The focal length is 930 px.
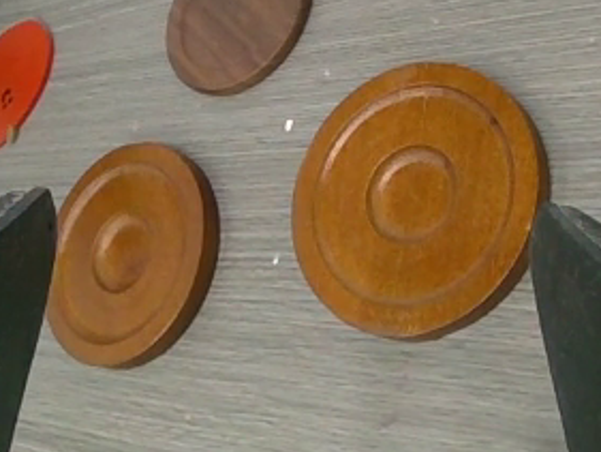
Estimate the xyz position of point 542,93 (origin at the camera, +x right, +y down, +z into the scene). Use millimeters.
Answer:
(92, -51, 349)

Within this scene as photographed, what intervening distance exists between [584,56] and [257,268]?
165 millimetres

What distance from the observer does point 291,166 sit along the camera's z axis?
0.413 meters

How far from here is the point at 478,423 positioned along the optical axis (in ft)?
1.098

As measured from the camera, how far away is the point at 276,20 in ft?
1.415

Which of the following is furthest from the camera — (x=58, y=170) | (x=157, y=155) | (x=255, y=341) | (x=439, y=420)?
(x=58, y=170)

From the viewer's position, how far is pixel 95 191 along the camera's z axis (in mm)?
472

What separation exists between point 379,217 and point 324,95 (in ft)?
0.235

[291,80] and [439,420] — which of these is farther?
[291,80]

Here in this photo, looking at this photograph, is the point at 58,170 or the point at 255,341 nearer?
the point at 255,341

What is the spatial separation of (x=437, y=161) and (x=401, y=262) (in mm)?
42

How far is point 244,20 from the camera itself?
445 mm

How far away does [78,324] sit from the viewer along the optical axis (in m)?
0.456

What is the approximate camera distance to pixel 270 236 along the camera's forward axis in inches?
16.16

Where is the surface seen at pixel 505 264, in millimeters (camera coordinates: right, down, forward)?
(73, 13, 332)

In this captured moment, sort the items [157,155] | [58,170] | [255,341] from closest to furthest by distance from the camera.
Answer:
[255,341], [157,155], [58,170]

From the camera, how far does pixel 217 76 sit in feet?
1.466

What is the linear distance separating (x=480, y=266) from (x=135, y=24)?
259 millimetres

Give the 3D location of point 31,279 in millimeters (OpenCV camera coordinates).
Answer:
(-41, 8, 143)

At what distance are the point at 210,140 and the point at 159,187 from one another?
0.033 metres

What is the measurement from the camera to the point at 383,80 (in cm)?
38.2

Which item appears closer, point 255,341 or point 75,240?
point 255,341

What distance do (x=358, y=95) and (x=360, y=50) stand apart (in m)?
0.029
